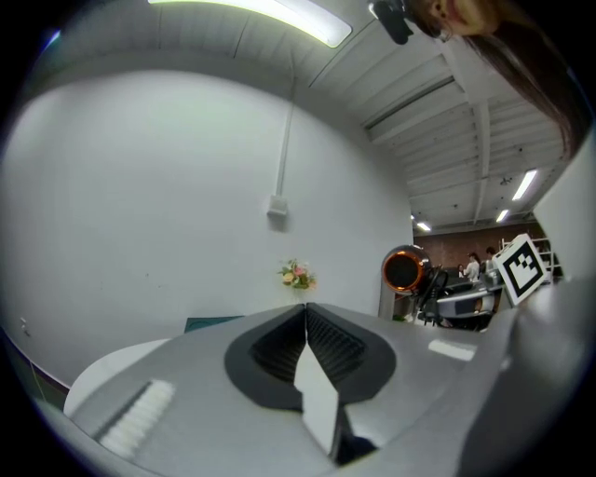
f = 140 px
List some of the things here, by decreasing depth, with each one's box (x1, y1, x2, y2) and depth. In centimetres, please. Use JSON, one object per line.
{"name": "white electrical box", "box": [267, 196, 288, 217], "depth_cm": 62.3}
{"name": "flower bouquet", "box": [278, 259, 317, 291], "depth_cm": 53.0}
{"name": "teal box", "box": [184, 316, 243, 334], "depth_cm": 37.9}

